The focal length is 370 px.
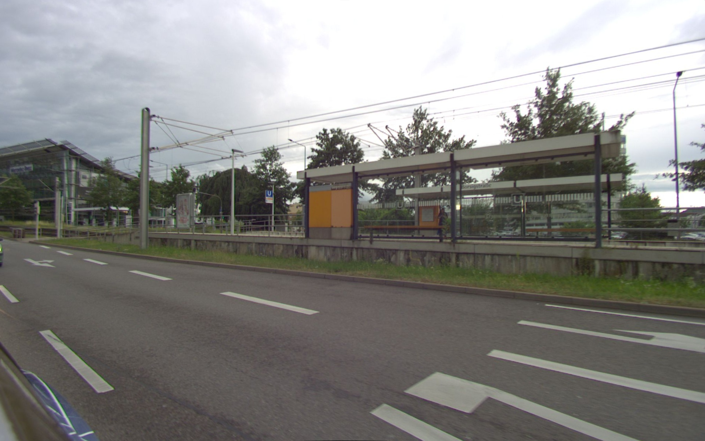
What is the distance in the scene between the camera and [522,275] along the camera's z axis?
9.34m

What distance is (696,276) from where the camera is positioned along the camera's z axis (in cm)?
770

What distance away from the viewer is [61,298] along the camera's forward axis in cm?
773

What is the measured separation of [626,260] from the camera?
8.41 metres

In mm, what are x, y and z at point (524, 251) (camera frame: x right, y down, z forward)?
(4678, 836, 9665)

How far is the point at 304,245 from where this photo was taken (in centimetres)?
1429

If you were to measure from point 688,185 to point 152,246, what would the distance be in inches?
1413

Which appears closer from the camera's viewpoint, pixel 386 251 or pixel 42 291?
pixel 42 291

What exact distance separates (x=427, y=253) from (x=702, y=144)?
2669 centimetres

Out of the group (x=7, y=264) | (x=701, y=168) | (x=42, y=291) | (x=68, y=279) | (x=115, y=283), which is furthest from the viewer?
(x=701, y=168)

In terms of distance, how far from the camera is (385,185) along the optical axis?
38018 mm

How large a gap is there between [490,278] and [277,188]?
131 ft

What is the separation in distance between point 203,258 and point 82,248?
34.9 feet

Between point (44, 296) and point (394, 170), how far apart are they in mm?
10049

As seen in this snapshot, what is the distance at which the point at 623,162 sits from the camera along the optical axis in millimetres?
24631

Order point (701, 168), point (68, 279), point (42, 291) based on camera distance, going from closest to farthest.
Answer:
point (42, 291) → point (68, 279) → point (701, 168)

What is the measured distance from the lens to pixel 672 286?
24.4ft

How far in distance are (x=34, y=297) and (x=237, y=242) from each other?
8971 mm

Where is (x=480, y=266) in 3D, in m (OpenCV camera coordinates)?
(3.72, 1.29, 10.23)

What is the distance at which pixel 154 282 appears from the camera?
392 inches

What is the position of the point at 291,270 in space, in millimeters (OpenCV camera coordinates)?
(-1728, 1546, 11363)

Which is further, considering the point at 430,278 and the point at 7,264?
the point at 7,264

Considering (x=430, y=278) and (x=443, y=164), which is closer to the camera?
(x=430, y=278)
